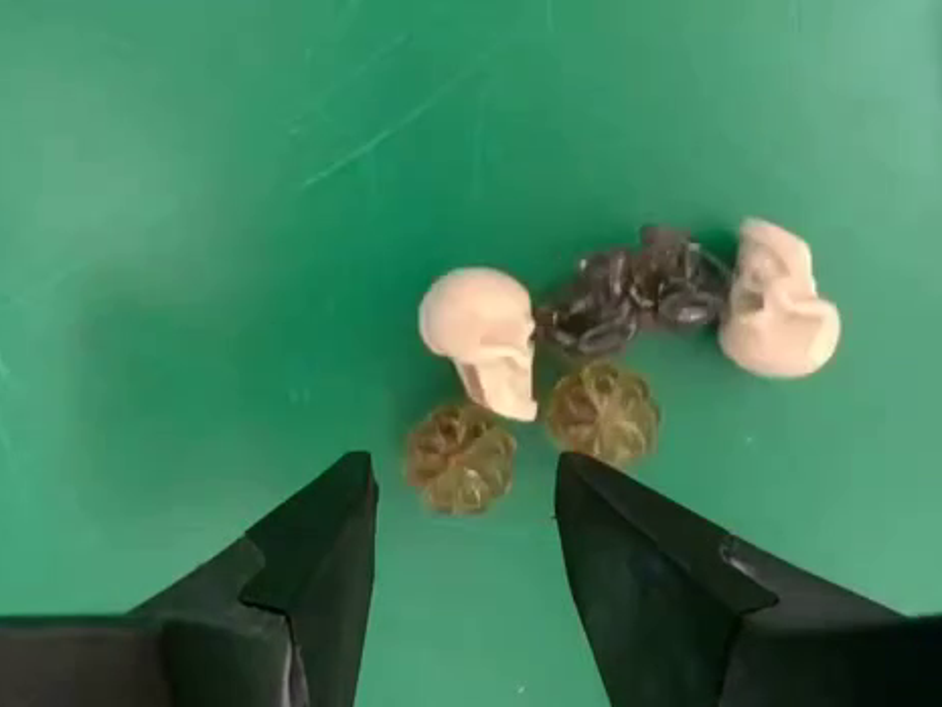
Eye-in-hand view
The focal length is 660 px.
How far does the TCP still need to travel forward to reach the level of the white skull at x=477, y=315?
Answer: 1.4 cm.
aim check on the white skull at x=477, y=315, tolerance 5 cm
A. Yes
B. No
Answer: A
